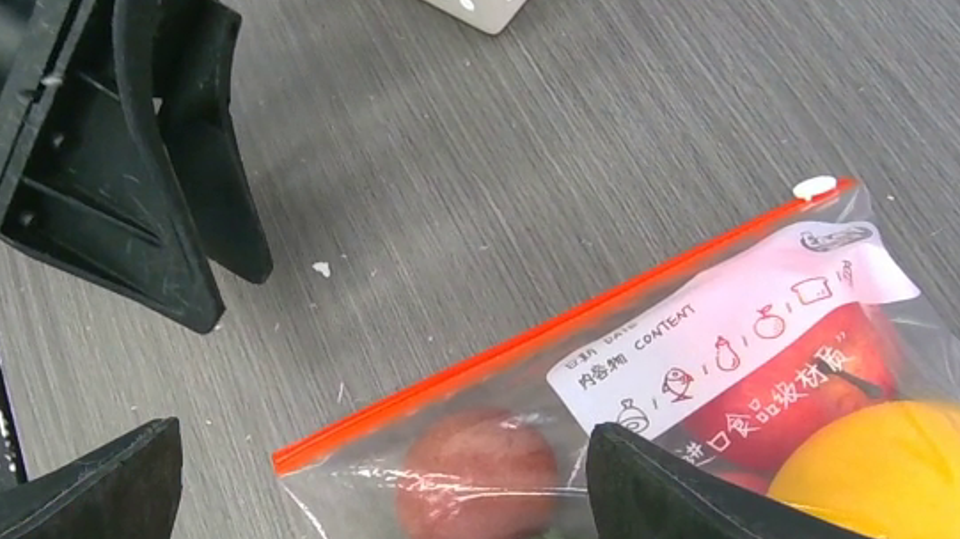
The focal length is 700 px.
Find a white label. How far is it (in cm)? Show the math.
Position in the image: (655, 371)
Endpoints: (571, 412), (882, 245)
Apparent size = √((882 − 571)² + (412 − 245)²) = 353 px
Physical size ≈ 12.0 cm
Distance from the camera = focal length × physical size ÷ apparent size = 700 × 12.0 ÷ 353 = 23.8 cm
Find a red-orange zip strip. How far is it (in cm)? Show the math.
Position in the image: (304, 453)
Endpoints: (275, 466), (853, 181)
Apparent size = √((853 − 275)² + (466 − 181)²) = 644 px
Physical size ≈ 27.8 cm
Distance from the camera = focal length × physical size ÷ apparent size = 700 × 27.8 ÷ 644 = 30.2 cm
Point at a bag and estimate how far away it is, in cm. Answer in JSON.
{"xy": [788, 323], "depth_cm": 21.8}
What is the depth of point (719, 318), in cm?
22.9
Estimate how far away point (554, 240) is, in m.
0.331
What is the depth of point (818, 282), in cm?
22.0
